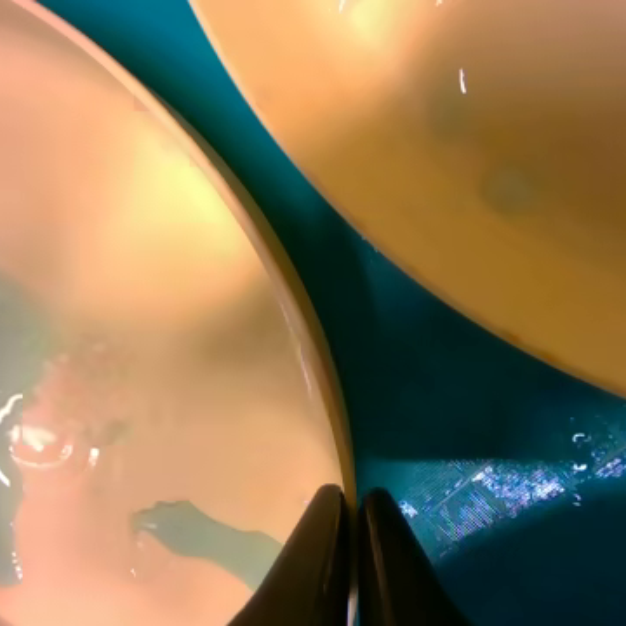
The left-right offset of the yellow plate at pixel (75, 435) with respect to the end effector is 6.6 centimetres left.
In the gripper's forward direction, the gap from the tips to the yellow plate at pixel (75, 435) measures 3.7 centimetres.
